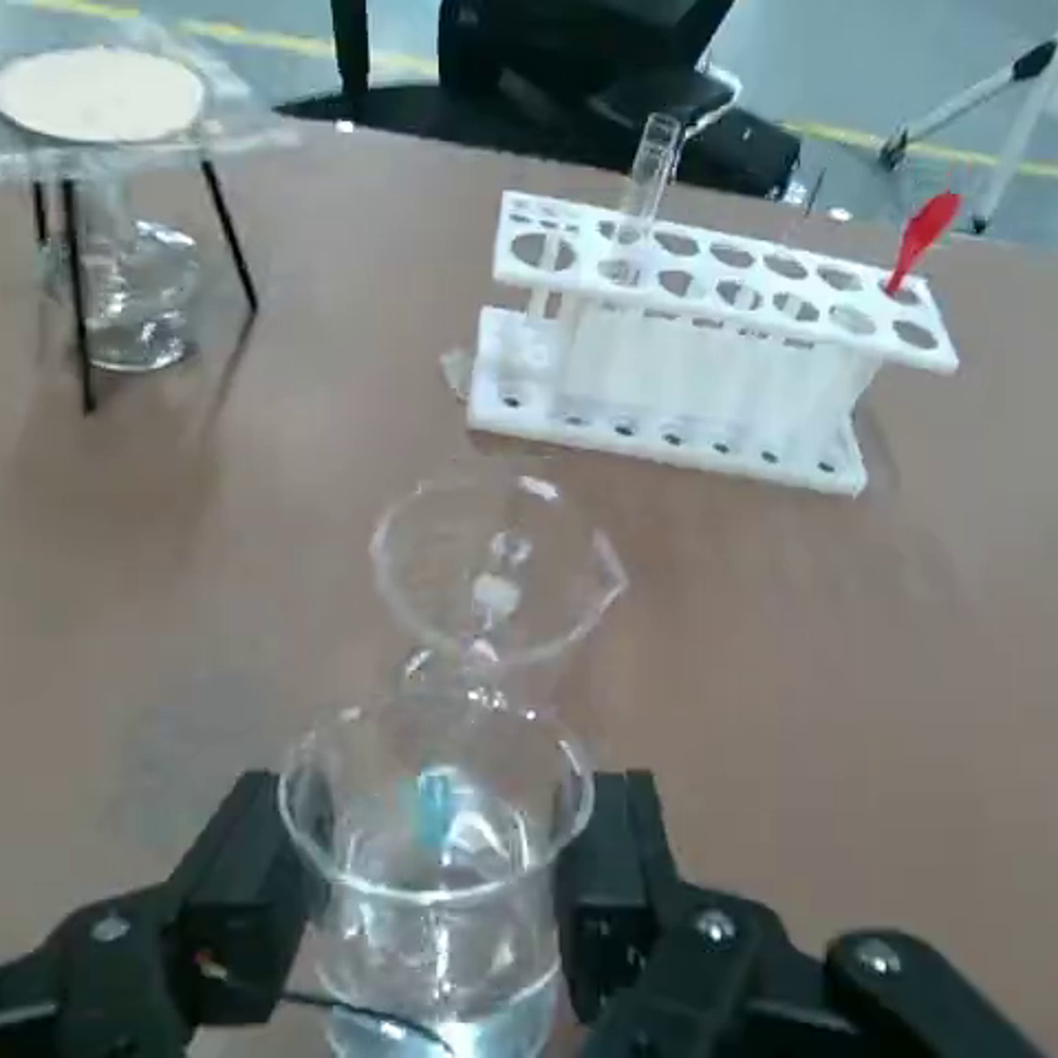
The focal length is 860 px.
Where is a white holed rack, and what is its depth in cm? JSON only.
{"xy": [666, 417], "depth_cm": 47.0}
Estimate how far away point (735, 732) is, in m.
0.36
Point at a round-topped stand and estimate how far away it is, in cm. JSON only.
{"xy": [93, 100], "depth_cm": 34.7}
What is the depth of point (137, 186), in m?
0.54
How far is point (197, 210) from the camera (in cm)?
53.1
